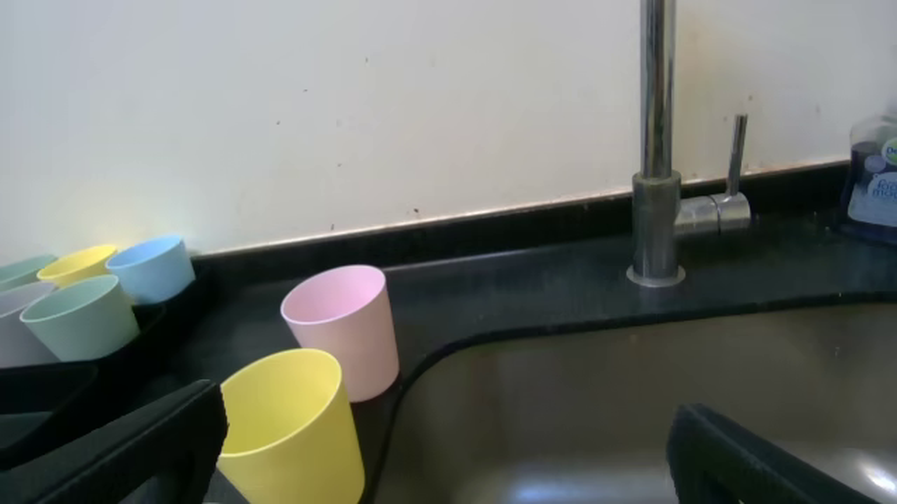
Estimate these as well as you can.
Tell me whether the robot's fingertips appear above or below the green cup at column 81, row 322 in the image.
below
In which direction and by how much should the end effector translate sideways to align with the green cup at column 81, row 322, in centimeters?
left 32.3
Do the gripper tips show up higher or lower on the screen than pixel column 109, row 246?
lower
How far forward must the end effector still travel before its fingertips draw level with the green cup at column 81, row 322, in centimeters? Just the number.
24.6
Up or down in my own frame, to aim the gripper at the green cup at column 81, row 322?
down
